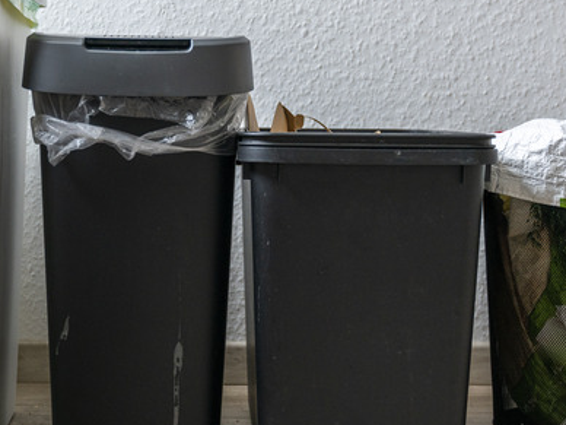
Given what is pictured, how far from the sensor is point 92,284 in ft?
4.99

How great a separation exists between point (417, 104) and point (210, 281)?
842 millimetres

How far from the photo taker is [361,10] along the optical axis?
7.02 ft

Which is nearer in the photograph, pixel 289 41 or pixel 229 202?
pixel 229 202

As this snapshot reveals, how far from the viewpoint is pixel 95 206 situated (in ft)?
4.94

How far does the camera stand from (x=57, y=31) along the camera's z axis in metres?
2.11

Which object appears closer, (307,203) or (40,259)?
(307,203)

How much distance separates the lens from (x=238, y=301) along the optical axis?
219 cm

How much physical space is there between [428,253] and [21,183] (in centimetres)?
84

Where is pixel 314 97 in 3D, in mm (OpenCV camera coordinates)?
(72, -267, 2152)

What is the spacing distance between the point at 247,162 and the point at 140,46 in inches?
10.0

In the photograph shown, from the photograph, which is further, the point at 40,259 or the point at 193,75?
the point at 40,259

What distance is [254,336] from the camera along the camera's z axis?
158cm

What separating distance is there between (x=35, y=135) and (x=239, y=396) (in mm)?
893

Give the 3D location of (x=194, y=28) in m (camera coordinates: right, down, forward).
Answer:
(-0.20, -0.42, 2.12)

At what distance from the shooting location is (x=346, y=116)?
7.10 feet

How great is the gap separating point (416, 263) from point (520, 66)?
34.0 inches

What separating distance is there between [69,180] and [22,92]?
369 millimetres

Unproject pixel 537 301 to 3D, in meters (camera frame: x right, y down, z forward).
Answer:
(0.45, 0.16, 1.66)

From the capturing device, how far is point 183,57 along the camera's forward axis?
4.83ft

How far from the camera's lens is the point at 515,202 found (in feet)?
5.50
